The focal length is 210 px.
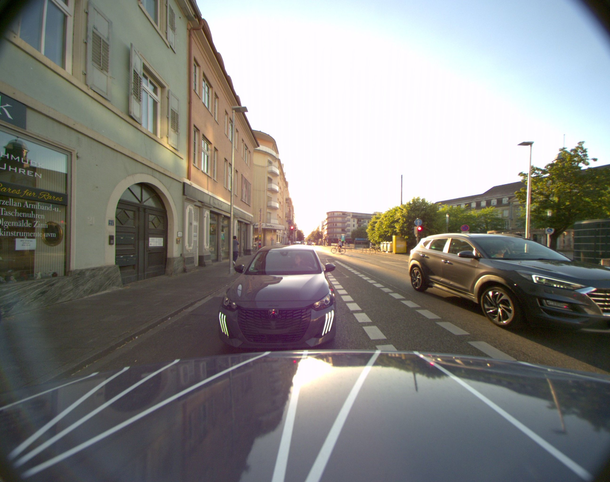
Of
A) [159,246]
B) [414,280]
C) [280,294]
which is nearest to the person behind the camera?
[280,294]

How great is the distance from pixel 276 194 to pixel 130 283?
3502cm

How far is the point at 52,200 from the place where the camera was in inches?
174

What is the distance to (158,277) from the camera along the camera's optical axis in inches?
316

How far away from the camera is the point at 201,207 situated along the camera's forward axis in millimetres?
10668

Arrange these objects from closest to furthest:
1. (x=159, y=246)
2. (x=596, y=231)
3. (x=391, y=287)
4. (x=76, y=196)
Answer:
(x=76, y=196) → (x=391, y=287) → (x=159, y=246) → (x=596, y=231)

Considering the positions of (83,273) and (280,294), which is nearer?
(280,294)

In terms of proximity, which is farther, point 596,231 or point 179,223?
point 596,231

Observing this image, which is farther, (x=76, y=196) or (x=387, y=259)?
(x=387, y=259)

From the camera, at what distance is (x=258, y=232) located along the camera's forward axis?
3853cm

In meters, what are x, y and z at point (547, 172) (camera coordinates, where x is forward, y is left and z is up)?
(14.34, -16.12, 4.71)

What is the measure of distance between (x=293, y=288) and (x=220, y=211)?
37.1ft

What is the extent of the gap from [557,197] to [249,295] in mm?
19447

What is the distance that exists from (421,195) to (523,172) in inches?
464

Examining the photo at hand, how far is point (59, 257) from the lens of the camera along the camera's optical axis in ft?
15.2

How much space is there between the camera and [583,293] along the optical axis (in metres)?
2.81

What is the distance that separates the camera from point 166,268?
8.31 metres

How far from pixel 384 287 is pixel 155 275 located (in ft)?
27.1

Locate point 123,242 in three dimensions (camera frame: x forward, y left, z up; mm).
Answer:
(6431, 5478, 42)

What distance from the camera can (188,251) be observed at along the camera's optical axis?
933 cm

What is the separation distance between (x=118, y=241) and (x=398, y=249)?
28.6m

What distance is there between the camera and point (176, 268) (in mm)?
8540

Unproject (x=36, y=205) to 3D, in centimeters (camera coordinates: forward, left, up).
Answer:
(412, 518, 73)
